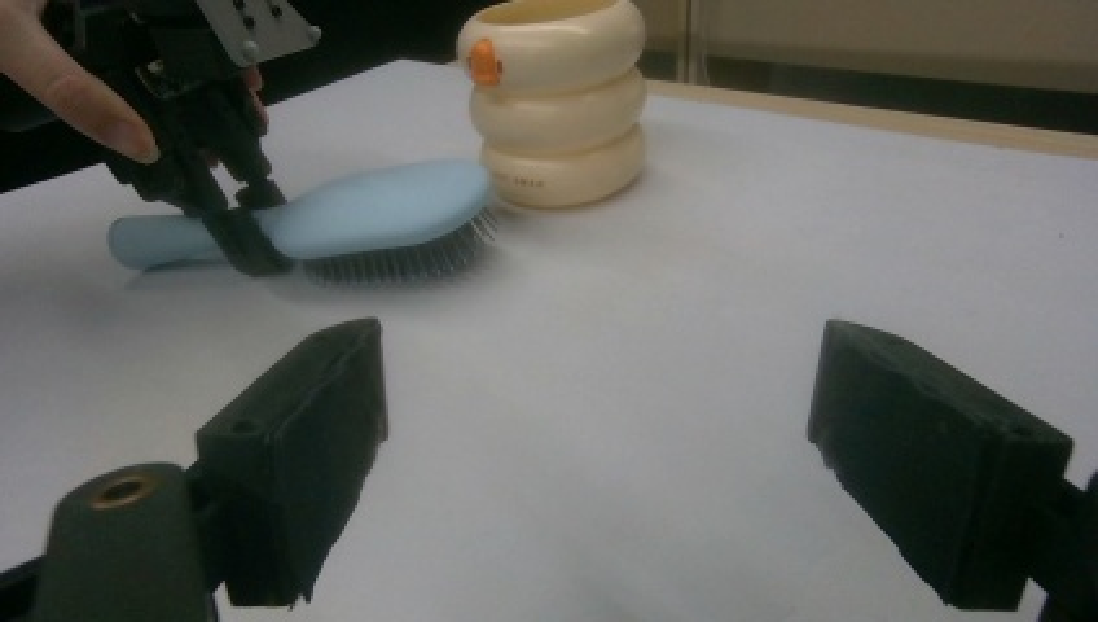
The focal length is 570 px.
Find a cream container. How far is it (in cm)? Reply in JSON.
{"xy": [547, 50], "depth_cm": 27.3}
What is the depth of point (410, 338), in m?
0.26
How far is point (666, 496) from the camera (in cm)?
17.9
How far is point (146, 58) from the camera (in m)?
0.24
